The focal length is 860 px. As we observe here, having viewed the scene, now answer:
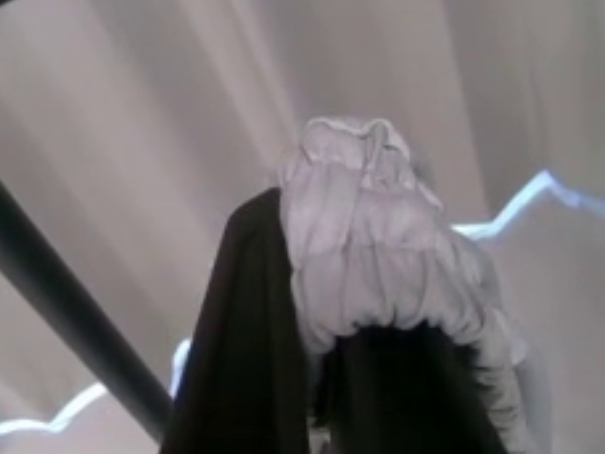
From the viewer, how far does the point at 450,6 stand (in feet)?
3.760

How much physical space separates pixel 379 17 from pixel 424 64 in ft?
0.387

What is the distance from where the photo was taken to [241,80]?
111.2 cm

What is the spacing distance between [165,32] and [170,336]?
1.966 ft

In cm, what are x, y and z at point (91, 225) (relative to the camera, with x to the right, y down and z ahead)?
(-30.7, -0.1, 122.1)

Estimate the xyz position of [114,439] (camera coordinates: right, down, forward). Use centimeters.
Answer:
(-32.5, 36.9, 145.0)

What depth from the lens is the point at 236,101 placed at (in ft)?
3.752

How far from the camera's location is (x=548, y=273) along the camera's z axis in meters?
1.433

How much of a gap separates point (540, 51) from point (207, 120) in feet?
1.629

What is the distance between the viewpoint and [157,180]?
119.9 centimetres

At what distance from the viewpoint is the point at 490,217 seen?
1.496m

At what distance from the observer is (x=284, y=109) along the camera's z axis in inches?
45.15

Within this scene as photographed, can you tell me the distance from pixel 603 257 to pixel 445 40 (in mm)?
483

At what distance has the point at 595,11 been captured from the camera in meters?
1.235

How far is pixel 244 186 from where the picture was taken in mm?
1246

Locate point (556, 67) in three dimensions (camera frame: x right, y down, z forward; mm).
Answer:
(369, -234, 1297)

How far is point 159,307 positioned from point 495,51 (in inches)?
25.87

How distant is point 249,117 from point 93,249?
0.309 meters
